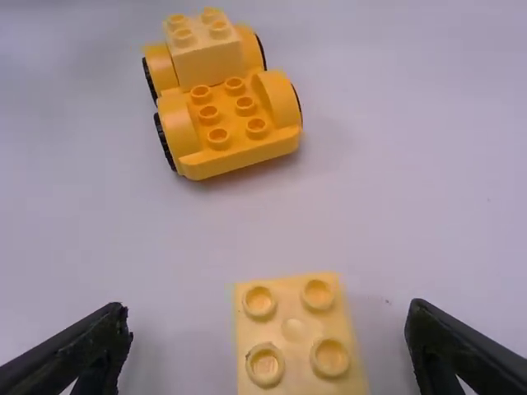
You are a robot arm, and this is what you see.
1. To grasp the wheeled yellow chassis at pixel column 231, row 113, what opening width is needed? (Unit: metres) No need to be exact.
0.05 m
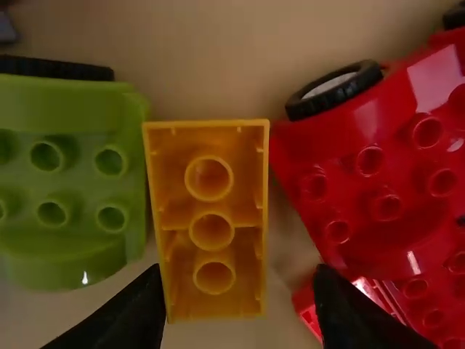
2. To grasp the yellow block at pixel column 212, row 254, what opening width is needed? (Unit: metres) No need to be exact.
0.03 m
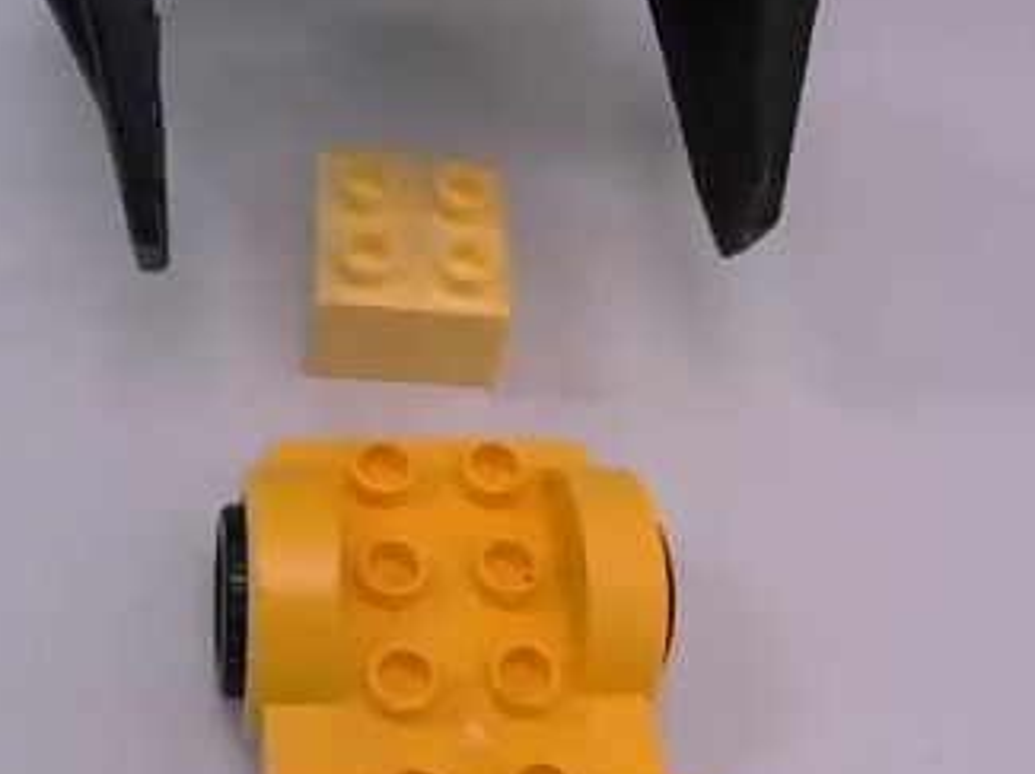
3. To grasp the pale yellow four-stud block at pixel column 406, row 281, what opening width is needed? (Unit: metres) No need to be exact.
0.03 m
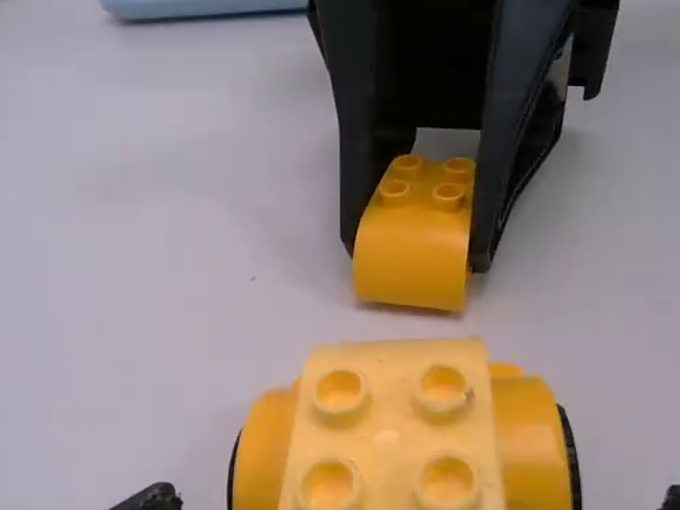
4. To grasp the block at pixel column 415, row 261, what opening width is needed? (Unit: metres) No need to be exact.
0.03 m
